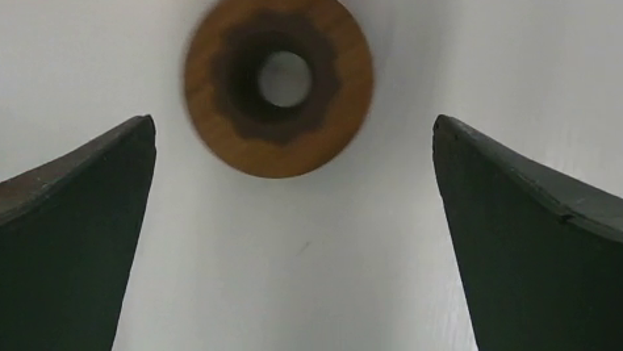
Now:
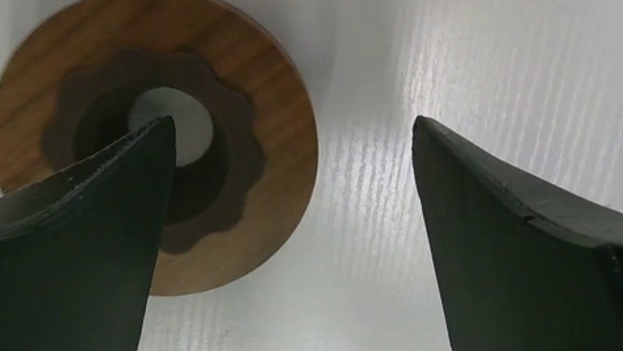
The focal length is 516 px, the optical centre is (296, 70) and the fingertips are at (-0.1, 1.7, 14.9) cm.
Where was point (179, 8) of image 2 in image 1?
out of view
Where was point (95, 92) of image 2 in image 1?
[243, 37]
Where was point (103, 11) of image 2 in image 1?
out of view
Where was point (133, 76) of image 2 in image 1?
[264, 27]
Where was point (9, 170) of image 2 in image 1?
[190, 85]
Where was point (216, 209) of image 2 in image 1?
[305, 116]
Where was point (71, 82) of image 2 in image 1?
[231, 31]
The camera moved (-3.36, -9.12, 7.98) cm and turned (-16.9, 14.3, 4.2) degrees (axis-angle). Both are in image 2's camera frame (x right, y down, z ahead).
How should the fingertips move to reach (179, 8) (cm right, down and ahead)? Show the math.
In image 1: out of view, so can't triangulate
Depth by eye ≈ 14.3 cm
Right of the camera = (x - centre x) × depth / focal length = (179 - 296) × 14.3 / 516 = -3.2 cm
Down from the camera = (y - centre y) × depth / focal length = (8 - 70) × 14.3 / 516 = -1.7 cm
Offset = (right, down, depth) - fingertips = (-3.2, -1.7, 14.3) - (-0.1, 1.7, 14.9) = (-3.1, -3.4, -0.6) cm
Between the fingers? no
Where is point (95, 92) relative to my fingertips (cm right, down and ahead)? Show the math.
In image 1: (243, 37)
Lens distortion: small
With the camera's turn undone = (243, 37) rotated by (16.9, -14.3, -4.2) degrees = (88, -122)
Shift in y = -122 - 92 = -214 px
Pixels from centre = -122 - 70 = -192 px
Depth = (focal length × move down - pixels from centre × move ahead) / shift = (516 × (-9.12) - (-192) × 7.98) / (-214) = (-4705.92 - (-1532.16)) / (-214) = -3173.76 / (-214) = 14.8 cm
Right of the camera = (x - centre x) × depth / focal length = (95 - 296) × 14.8 / 516 = -5.8 cm
Down from the camera = (y - centre y) × depth / focal length = (92 - 70) × 14.8 / 516 = 0.6 cm
Offset = (right, down, depth) - fingertips = (-5.8, 0.6, 14.8) - (-0.1, 1.7, 14.9) = (-5.7, -1.1, -0.1) cm
Between the fingers? no
